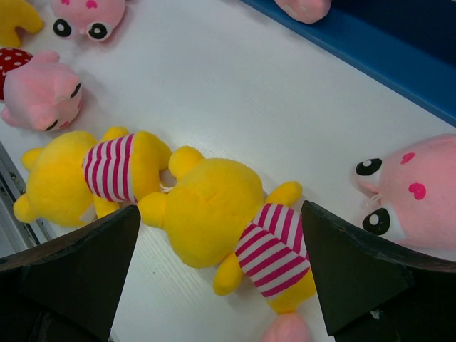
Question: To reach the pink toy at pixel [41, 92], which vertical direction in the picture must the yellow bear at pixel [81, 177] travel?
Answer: up

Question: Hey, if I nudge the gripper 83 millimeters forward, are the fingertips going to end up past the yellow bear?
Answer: no

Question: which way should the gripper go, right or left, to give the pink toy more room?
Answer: right

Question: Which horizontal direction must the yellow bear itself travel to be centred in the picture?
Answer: right

